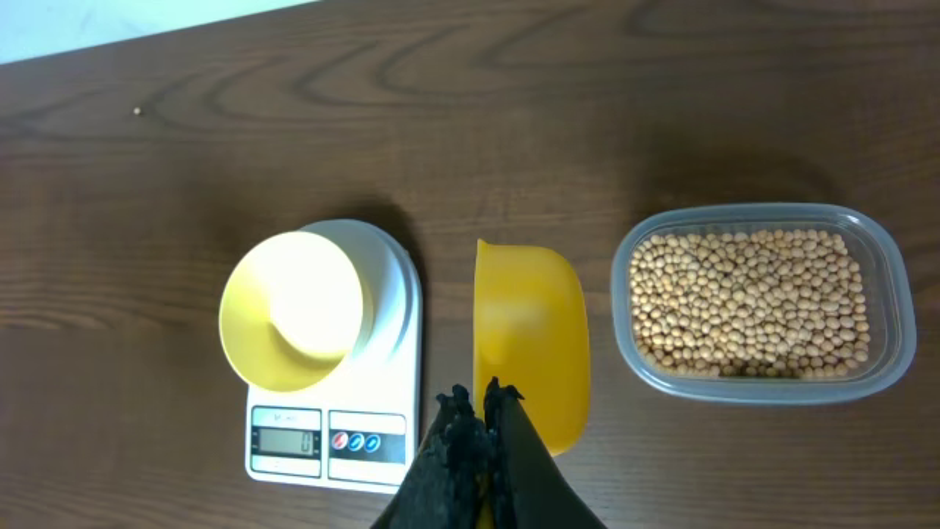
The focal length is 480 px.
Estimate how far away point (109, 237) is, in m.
0.516
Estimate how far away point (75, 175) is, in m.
0.549
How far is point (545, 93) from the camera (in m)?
0.429
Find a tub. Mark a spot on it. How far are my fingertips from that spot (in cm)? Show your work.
Where the fingertips would meet: pixel (464, 437), depth ≈ 9.5 cm
Tub: pixel (886, 279), depth ≈ 27.8 cm
Forward = object depth - fingertip depth = 27.8 - 9.5 = 18.3 cm
Right of the fingertips ≈ 24.8 cm
Down from the fingertips ≈ -2.4 cm
Straight-line distance = √(forward² + right² + down²) = √(18.3² + 24.8² + (-2.4)²) = 30.9 cm
